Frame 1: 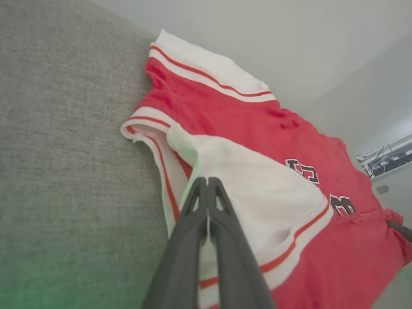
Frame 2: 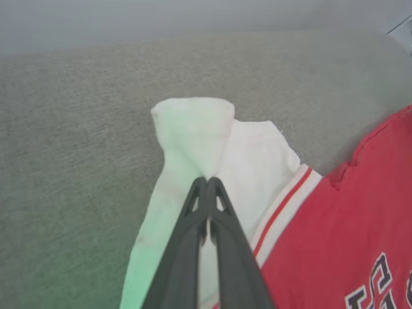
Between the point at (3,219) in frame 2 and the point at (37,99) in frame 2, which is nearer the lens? the point at (3,219) in frame 2
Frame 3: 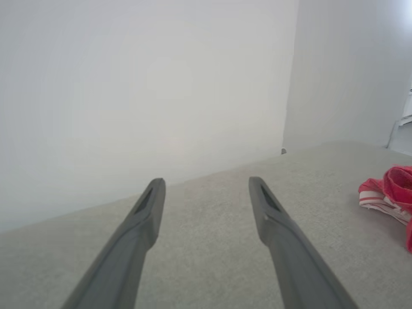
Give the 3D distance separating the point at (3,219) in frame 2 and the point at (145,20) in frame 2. 25.4 cm
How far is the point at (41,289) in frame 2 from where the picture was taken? 10.8 cm
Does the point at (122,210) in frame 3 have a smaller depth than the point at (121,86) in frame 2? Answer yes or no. no
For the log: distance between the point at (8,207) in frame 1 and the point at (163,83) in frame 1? 12.4 cm
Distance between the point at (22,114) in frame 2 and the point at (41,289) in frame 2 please 10.7 cm
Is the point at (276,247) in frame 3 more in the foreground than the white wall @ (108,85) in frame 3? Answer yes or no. yes
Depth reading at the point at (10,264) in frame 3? 23.2 cm
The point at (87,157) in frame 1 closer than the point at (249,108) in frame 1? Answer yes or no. yes
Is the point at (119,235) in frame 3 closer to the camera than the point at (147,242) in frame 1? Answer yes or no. yes
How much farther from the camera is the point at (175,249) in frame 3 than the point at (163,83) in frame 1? 6.3 cm
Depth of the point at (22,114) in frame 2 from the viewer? 13.7 cm
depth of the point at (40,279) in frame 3 20.9 cm
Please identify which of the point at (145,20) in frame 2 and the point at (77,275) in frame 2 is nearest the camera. the point at (77,275) in frame 2
